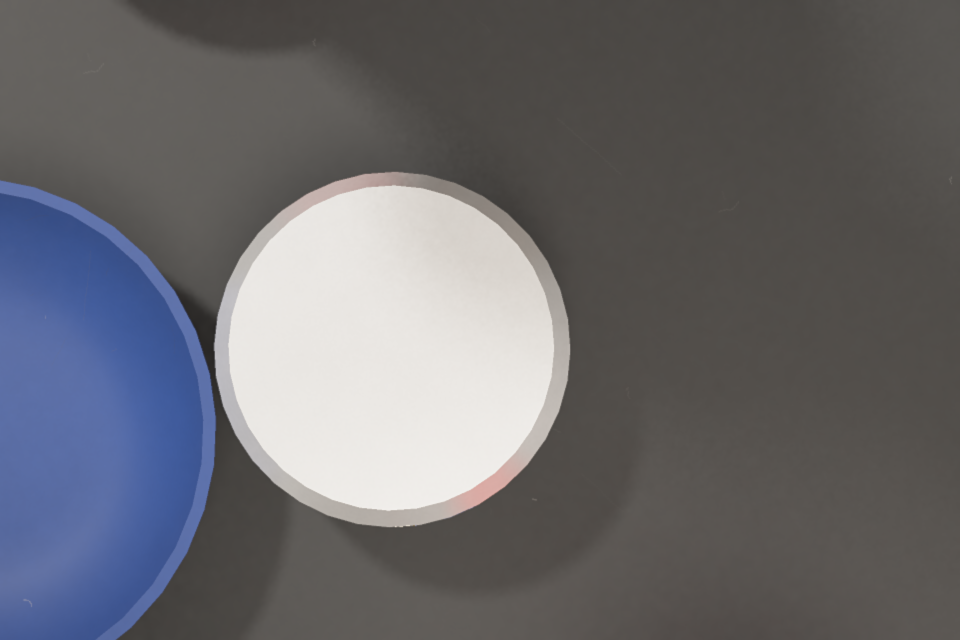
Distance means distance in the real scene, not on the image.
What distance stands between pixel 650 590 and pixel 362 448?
0.087 m

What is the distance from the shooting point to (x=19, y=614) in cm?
40.3

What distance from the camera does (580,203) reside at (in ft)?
1.382

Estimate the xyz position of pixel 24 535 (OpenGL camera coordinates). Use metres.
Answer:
(-0.115, -0.055, -0.410)

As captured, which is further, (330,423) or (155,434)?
(155,434)

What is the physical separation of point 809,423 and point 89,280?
187 mm

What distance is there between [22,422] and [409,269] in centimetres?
11.0

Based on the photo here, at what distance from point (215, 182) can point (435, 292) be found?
0.248 ft

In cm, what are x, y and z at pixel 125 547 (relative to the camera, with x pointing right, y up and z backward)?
(-8.8, -5.7, -40.3)

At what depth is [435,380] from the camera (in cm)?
38.2

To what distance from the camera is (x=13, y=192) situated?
0.396 meters

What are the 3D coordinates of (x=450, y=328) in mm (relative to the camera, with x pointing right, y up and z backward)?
(-7, -2, -383)

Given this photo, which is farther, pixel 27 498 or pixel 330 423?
pixel 27 498

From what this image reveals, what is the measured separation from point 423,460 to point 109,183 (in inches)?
4.55

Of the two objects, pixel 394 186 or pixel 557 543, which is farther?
pixel 557 543

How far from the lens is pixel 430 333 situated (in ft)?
1.257

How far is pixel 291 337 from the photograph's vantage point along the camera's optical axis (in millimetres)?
383

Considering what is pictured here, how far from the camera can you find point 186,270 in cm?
42.0

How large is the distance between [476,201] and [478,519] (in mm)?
84

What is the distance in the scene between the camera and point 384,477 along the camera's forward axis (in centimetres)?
38.0

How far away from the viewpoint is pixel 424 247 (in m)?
0.385
